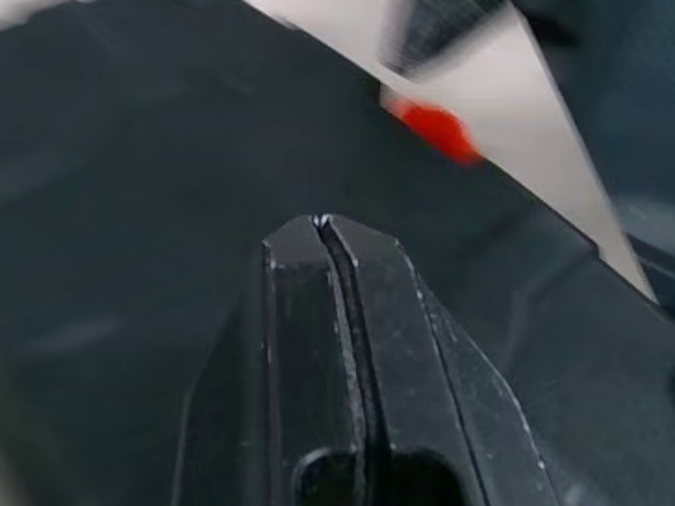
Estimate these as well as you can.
Tell me how far into the scene the surface at 269,30 sits, measured from the camera.
A: 53.7 cm
B: 24.7 cm
C: 11.4 cm
D: 116.9 cm
B

Need to know the nearer one: the surface at 254,293 or the surface at 599,267.
A: the surface at 254,293
B: the surface at 599,267
A

Quick one: depth of the surface at 388,254?
A: 3.8 cm
B: 8.0 cm
B

From the viewpoint of this shot, is the surface at 434,371 under 10 cm away?
A: Yes
B: No
A

I want to know how far the surface at 119,39 is from the surface at 388,254.
A: 18.6 cm
B: 29.6 cm
A

How far is the surface at 269,30 from the surface at 434,371?
A: 20.2 cm
B: 37.2 cm
A

Give me the range from the camera to the surface at 534,299.
A: 5.3 cm
B: 17.9 cm
C: 9.7 cm
B

